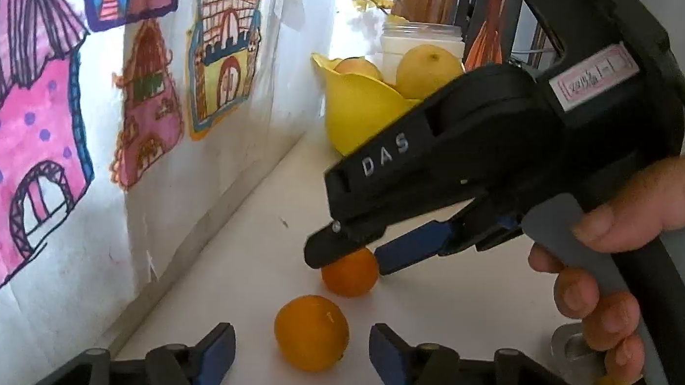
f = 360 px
Prompt: Before the grasp: does the small orange at (311,328) fit within a 0.7 inches grip aperture? True or false?
Response: False

Prompt: The yellow bowl at (362,105) — depth? (Unit: inches) Roughly is fine. Tell me briefly.
Response: Somewhere near 11 inches.

